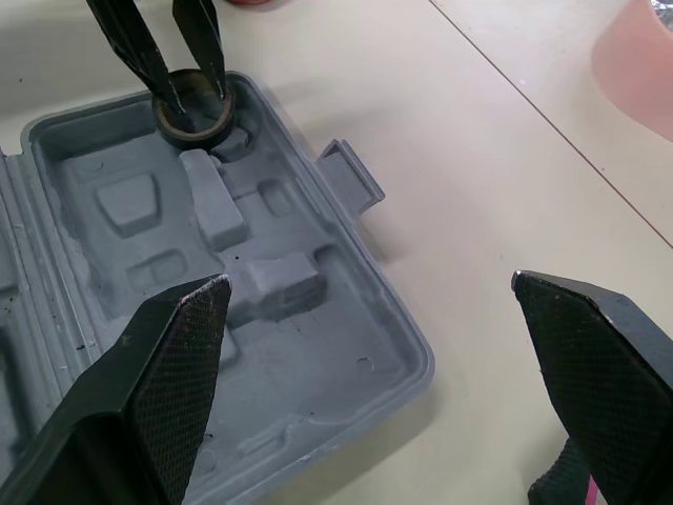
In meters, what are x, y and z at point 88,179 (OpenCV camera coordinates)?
(-0.125, -0.036, 0.205)

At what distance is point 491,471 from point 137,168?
21.9 cm

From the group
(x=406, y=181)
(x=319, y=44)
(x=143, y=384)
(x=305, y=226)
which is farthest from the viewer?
(x=319, y=44)

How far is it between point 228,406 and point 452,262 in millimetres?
128

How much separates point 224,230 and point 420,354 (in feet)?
0.344

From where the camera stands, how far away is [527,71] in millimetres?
312

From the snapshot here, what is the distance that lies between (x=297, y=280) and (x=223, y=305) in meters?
0.088

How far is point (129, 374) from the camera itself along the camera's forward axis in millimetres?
61

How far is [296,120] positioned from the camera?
0.249 m

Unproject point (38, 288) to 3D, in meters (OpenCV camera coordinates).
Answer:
(-0.122, 0.015, 0.166)

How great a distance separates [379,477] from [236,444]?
5.8cm

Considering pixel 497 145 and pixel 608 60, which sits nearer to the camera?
pixel 497 145

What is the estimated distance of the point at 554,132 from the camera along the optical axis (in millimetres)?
282

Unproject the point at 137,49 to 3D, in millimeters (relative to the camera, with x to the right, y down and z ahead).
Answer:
(-92, -93, 188)

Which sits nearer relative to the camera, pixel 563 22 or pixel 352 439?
pixel 352 439

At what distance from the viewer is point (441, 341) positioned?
0.632 feet

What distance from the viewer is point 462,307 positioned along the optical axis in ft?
0.667

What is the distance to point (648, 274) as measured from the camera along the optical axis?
0.768ft

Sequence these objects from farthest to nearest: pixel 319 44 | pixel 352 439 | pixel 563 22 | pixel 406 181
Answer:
1. pixel 563 22
2. pixel 319 44
3. pixel 406 181
4. pixel 352 439

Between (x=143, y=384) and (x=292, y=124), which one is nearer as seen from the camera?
(x=143, y=384)

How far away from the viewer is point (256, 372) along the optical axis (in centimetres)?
17.4

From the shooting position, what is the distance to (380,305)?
18.9cm

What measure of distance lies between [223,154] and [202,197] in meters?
0.033
